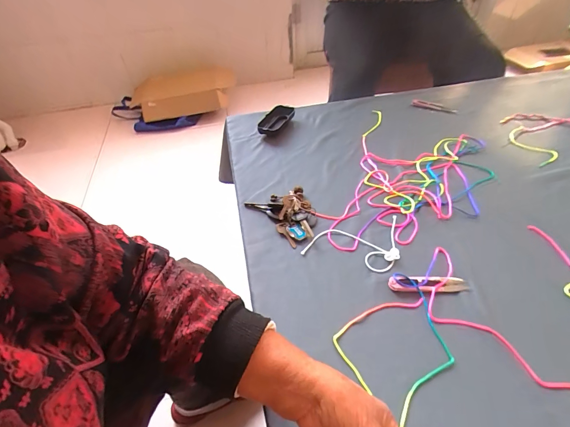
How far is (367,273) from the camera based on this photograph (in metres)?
0.461

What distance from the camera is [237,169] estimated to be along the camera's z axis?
0.654 m

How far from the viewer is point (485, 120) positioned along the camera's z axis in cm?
75.2

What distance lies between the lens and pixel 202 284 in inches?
12.92

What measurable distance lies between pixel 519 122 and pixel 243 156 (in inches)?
25.01

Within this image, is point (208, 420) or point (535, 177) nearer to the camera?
point (535, 177)

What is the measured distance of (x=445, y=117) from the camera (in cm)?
78.4

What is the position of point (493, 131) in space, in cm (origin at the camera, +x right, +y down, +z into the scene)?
(47.2, -18.5, 73.1)

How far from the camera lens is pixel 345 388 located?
28.0 centimetres

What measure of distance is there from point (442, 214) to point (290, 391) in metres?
0.388

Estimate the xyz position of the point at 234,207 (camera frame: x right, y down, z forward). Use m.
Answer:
(-0.297, -0.034, 1.915)

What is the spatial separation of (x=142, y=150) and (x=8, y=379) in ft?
6.077

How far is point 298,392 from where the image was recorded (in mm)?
283

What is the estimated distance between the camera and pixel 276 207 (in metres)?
0.550

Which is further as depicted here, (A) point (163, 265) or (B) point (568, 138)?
(B) point (568, 138)

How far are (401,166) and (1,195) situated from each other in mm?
599

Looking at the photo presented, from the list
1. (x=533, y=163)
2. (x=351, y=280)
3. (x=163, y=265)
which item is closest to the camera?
(x=163, y=265)

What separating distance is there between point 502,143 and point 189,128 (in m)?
1.421

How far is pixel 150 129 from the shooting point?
171.9cm

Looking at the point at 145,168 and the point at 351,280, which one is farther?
the point at 145,168

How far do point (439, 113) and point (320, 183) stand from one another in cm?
40.2

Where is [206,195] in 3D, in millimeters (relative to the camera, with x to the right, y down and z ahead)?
(-467, -104, 1916)

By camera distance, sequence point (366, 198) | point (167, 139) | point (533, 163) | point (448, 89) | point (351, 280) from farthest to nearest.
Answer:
point (167, 139) > point (448, 89) > point (533, 163) > point (366, 198) > point (351, 280)
